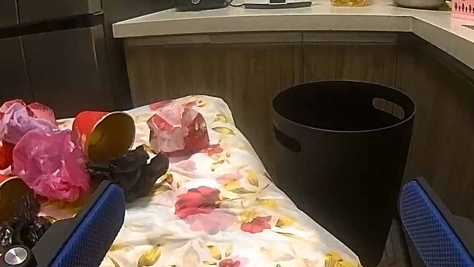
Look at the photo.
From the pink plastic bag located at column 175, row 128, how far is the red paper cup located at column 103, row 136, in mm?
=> 136 mm.
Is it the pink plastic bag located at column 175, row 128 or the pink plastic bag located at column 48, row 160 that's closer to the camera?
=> The pink plastic bag located at column 48, row 160.
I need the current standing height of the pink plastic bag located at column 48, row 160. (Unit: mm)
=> 101 mm.
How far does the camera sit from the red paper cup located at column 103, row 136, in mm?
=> 393 mm.
